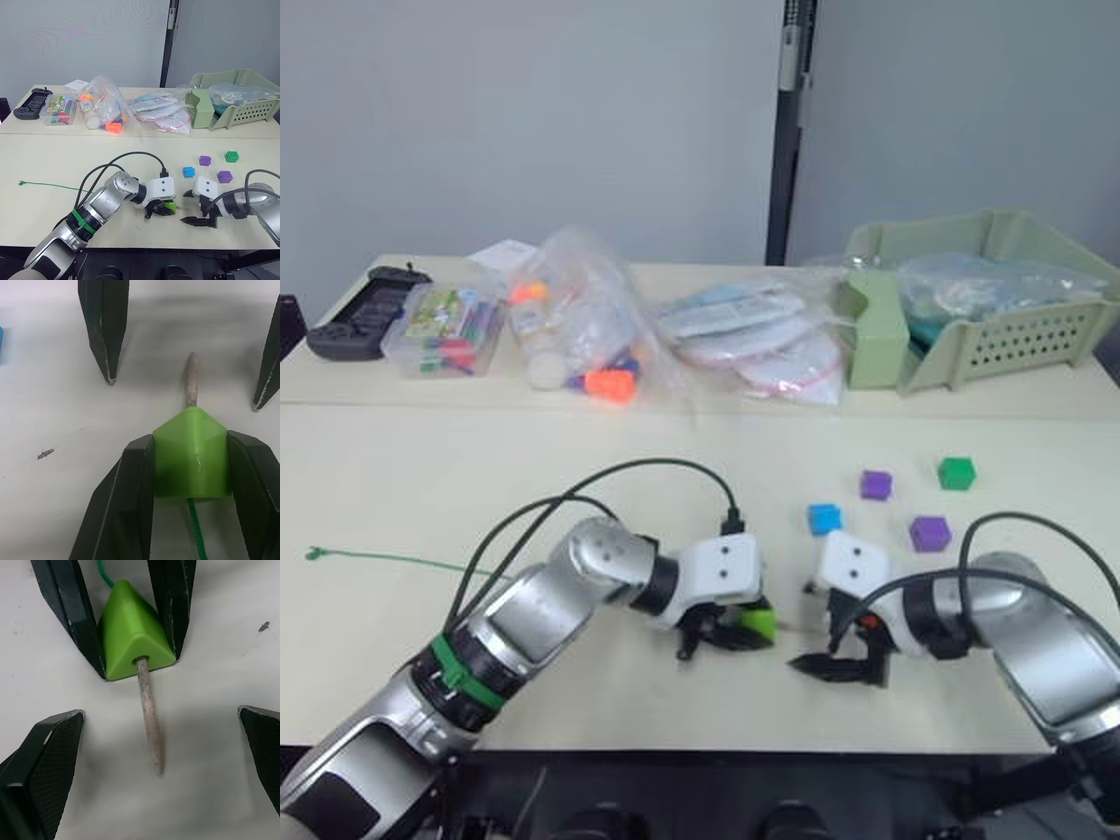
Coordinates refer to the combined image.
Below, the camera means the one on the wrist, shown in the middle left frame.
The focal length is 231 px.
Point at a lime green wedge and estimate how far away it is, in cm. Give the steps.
Location: (190, 453)
Edge pixels: (190, 407), (193, 498)
Size in pixels = sqrt((193 - 190)^2 + (498 - 407)^2) = 91 px
True size: about 3.2 cm
Distance from the camera = focal length * true size / size in pixels = 231 * 3.2 / 91 = 8.1 cm
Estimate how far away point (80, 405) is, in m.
0.111
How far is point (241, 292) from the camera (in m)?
0.143
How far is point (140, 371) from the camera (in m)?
0.119
